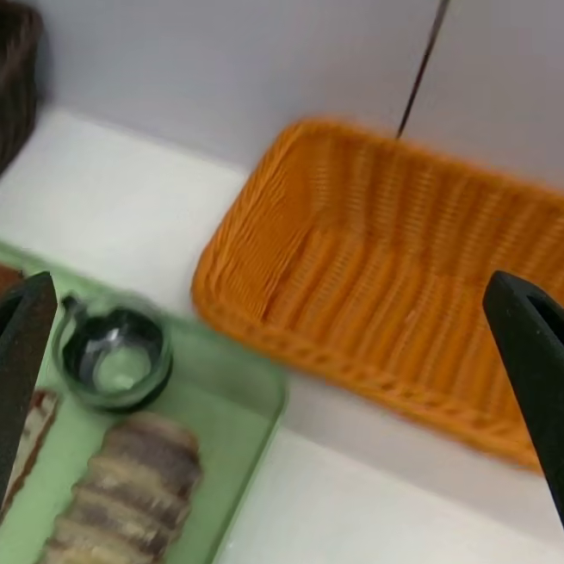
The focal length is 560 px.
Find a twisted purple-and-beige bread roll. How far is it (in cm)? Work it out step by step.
Pixel: (117, 528)
Edges: (73, 499), (165, 549)
Size in the image = sqrt((165 - 73)**2 + (549 - 499)**2) = 105 px
Physical size ~ 6.0 cm
Distance from the camera = focal length * physical size / size in the image = 560 * 6.0 / 105 = 32.0 cm
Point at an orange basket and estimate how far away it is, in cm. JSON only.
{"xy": [366, 238], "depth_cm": 45.3}
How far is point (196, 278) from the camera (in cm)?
34.2
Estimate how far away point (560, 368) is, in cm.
8.9
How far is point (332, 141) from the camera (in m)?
0.410
